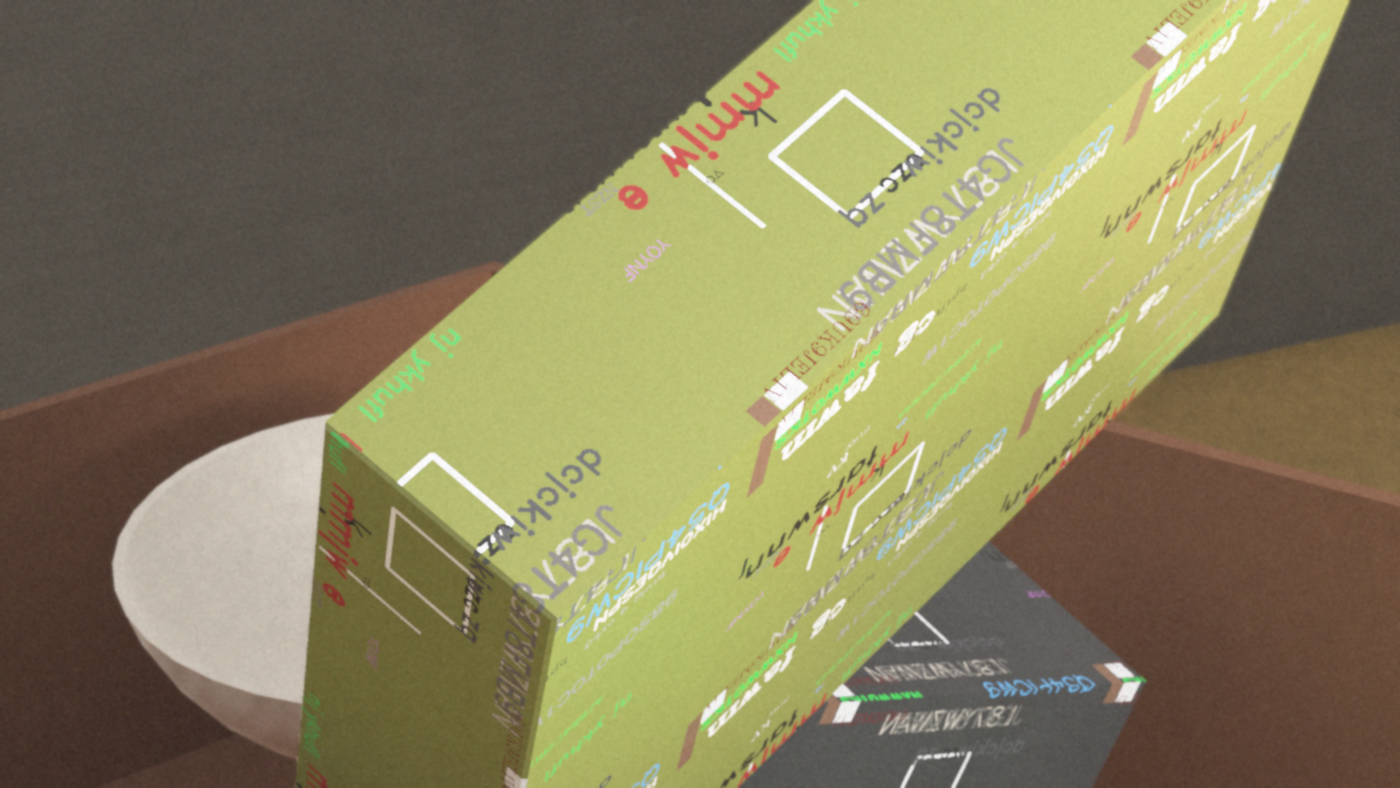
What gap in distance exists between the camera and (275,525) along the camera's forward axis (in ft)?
3.799

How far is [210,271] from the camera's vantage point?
3.420 meters

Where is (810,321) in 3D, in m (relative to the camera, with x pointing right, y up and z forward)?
(0.020, 0.013, 0.743)

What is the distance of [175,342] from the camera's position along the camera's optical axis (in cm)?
342.2

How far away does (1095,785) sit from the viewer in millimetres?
1132

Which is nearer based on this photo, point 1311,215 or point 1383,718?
point 1383,718

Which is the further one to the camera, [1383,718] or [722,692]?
[1383,718]

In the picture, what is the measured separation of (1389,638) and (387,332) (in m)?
0.341

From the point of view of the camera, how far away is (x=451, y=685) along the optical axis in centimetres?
75.3

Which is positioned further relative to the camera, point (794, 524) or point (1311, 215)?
point (1311, 215)

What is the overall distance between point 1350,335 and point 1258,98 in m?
3.143

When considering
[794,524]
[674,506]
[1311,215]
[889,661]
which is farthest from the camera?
[1311,215]

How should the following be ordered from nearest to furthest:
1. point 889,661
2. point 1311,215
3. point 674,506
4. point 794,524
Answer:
point 674,506
point 794,524
point 889,661
point 1311,215

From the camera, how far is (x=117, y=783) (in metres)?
1.197

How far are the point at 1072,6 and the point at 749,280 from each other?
0.300 ft

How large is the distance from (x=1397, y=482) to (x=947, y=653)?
8.591ft

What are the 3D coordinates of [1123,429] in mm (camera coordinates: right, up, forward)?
(112, -9, 1096)

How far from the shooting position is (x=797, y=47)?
2.543 ft

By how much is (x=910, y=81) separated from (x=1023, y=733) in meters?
0.284

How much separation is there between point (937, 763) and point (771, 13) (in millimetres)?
2630

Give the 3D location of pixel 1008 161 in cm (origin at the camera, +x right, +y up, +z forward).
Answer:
(5.7, 4.3, 76.7)

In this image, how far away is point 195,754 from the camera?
47.85 inches

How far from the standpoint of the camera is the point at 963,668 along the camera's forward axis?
100.4 centimetres
